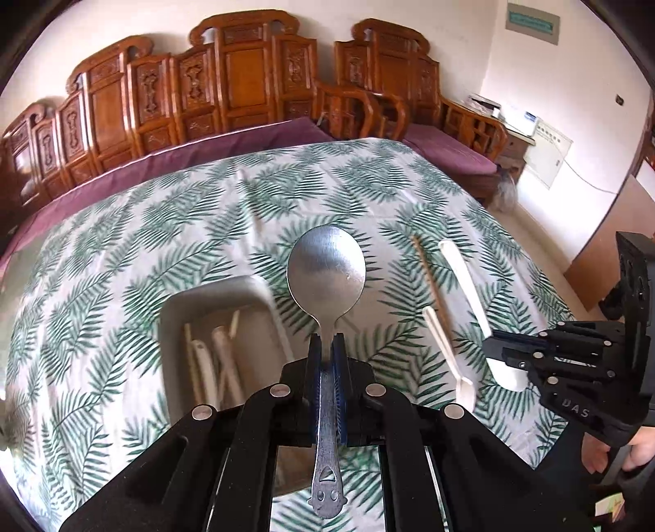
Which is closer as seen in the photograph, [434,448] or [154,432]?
[434,448]

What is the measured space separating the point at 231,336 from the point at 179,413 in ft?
0.358

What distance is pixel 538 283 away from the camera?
14.18 inches

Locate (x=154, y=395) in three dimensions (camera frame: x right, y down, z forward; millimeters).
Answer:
(-192, 130, 210)

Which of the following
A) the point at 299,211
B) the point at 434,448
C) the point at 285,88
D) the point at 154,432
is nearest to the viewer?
the point at 434,448

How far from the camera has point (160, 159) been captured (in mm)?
804

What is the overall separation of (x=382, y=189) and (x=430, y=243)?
0.546 feet

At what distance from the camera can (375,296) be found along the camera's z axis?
318mm

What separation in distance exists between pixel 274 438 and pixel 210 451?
21 mm

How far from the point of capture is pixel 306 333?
28.0 centimetres

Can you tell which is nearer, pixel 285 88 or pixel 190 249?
pixel 190 249

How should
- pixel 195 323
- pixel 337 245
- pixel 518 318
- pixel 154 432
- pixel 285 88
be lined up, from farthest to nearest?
pixel 285 88 > pixel 518 318 > pixel 195 323 > pixel 154 432 > pixel 337 245

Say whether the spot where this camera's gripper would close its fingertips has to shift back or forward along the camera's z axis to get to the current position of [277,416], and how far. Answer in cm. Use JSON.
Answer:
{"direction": "back", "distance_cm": 5.8}

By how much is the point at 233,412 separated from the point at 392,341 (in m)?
0.234

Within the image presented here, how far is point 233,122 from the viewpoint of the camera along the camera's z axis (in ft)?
3.190

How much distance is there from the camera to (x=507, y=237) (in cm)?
43.4

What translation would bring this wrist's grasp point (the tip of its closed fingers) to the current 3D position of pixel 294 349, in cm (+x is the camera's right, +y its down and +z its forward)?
(-3.6, 4.2, 13.5)

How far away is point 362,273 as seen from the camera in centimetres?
13.5

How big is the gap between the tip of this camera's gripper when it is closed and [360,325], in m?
0.166

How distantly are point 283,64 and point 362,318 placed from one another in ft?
4.070

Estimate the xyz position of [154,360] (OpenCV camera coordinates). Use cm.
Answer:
(-20.4, 9.6, 23.5)

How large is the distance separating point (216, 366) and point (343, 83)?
1366 millimetres

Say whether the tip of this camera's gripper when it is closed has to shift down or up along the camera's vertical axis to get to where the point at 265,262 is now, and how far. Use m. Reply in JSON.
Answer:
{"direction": "up", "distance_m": 0.057}

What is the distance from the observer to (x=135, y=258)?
0.327m

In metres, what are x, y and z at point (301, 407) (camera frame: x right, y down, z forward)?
(-0.008, 0.043, 0.075)

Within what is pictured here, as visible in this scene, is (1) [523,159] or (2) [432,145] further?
(1) [523,159]

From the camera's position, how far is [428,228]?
1.368 ft
